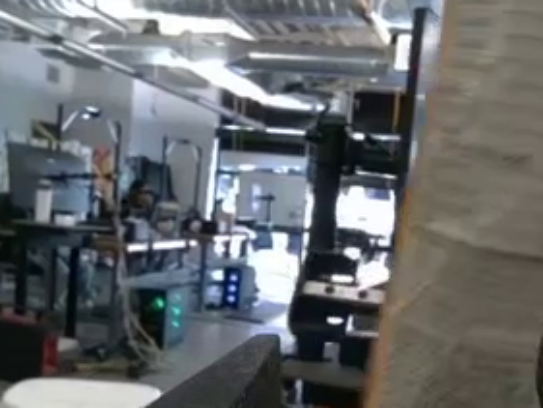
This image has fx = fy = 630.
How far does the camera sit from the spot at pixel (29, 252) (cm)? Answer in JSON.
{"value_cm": 402.8}
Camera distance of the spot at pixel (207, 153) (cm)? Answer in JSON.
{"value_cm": 555.9}
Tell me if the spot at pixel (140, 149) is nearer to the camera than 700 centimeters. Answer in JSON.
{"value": true}
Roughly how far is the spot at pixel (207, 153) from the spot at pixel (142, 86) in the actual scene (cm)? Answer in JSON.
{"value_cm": 78.6}
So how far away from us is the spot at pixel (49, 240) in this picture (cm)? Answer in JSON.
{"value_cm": 401.2}
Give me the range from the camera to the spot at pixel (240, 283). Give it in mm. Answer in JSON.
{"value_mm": 5394}
